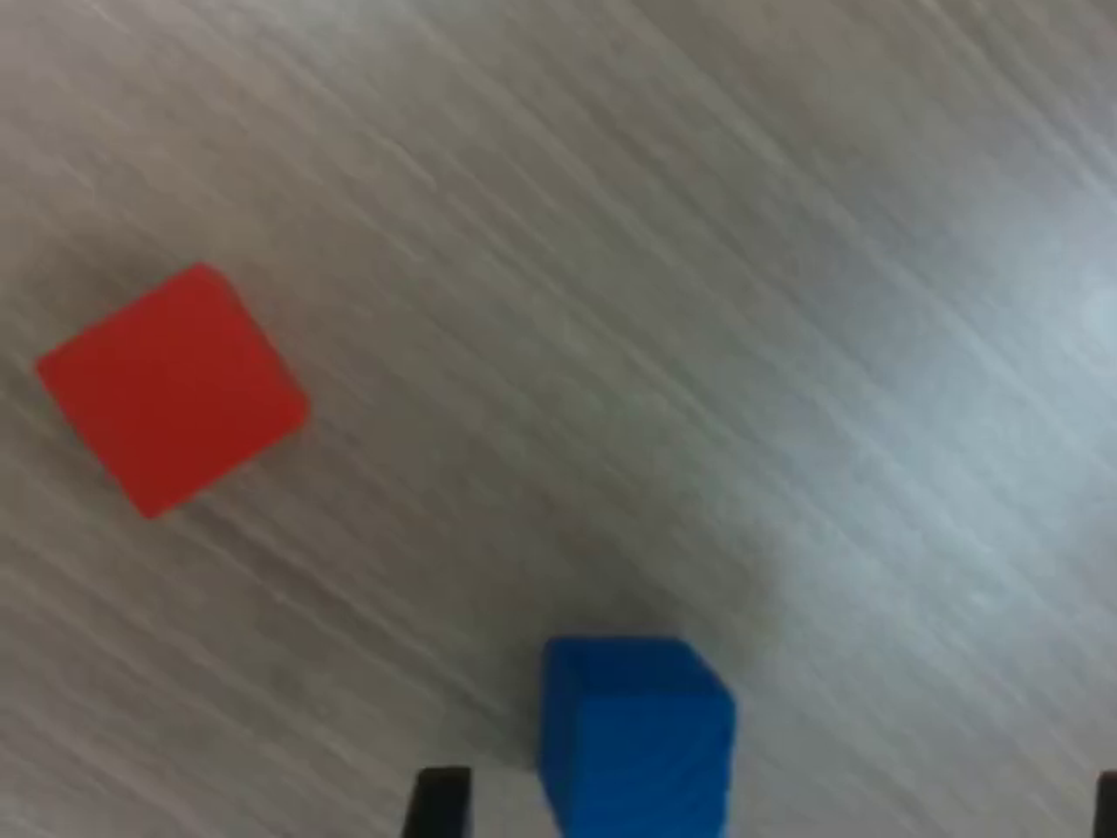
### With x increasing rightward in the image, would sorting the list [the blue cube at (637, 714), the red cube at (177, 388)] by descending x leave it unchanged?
Yes.

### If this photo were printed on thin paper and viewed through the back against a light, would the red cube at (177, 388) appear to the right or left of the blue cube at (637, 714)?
Right.

